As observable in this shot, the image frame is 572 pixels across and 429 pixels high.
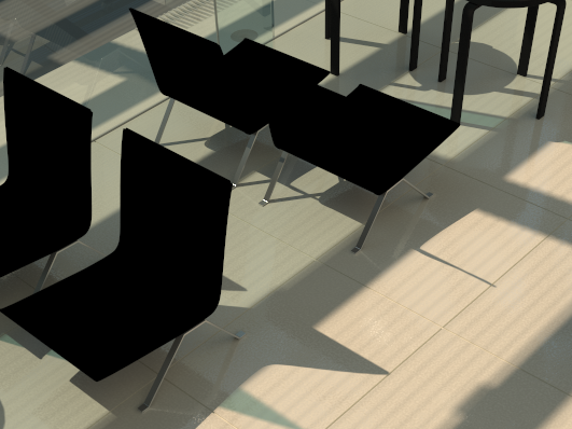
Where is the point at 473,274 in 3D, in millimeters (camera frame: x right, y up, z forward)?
(966, -313, 4944)

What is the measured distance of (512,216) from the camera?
17.5ft

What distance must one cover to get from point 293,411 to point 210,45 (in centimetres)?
204

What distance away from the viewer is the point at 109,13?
5.87 metres

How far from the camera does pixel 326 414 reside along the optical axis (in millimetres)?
4179

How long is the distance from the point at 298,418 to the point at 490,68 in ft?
10.9

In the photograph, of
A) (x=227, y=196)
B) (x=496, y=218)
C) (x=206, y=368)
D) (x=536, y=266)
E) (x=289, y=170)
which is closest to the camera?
(x=227, y=196)

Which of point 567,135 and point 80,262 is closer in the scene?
point 80,262

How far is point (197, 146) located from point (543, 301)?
93.5 inches

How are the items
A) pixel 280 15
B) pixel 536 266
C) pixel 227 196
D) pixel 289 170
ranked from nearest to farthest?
pixel 227 196, pixel 536 266, pixel 289 170, pixel 280 15

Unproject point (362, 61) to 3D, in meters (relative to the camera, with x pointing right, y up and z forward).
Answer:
(0.51, 1.00, 6.78)

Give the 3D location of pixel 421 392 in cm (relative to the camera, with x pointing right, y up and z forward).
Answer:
(63, -81, 427)

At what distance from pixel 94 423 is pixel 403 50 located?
3774 millimetres

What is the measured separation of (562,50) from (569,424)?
3398 mm

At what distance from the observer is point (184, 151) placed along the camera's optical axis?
5.98 m

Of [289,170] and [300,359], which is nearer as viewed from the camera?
[300,359]

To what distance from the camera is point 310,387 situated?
4321 mm

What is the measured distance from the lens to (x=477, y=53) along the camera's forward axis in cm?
681

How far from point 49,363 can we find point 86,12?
2.22 metres

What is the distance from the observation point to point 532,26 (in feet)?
20.8

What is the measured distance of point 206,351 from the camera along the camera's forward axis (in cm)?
453

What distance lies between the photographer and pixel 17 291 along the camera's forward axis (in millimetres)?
4949

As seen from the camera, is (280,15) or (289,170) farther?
(280,15)
